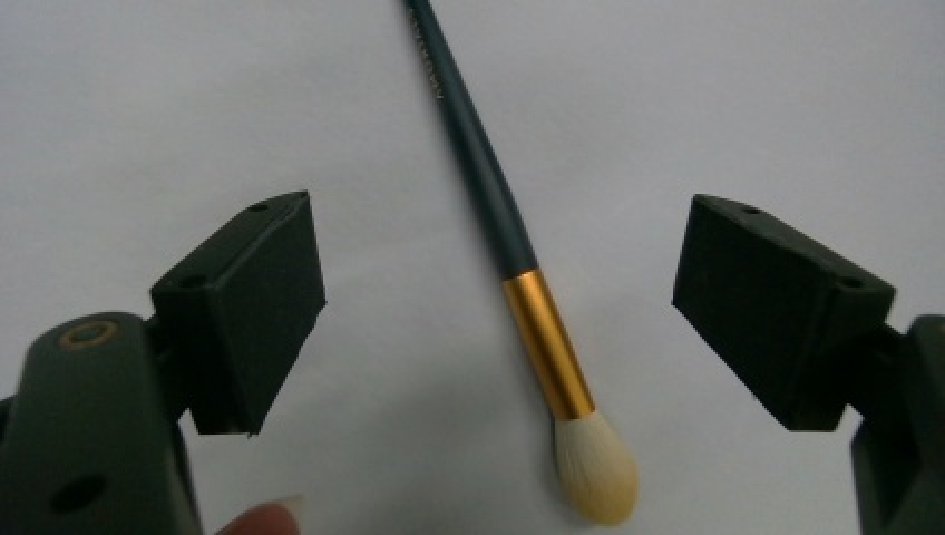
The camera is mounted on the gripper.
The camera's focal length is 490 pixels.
Before I do anything, I need to know how wide the gold ferrule is.
a. 25 millimeters b. 13 millimeters
b
What length does the gold ferrule have?
a. 67 millimeters b. 47 millimeters c. 33 millimeters d. 95 millimeters
b
What is the depth value of the gold ferrule?
a. 78 millimeters b. 146 millimeters
b
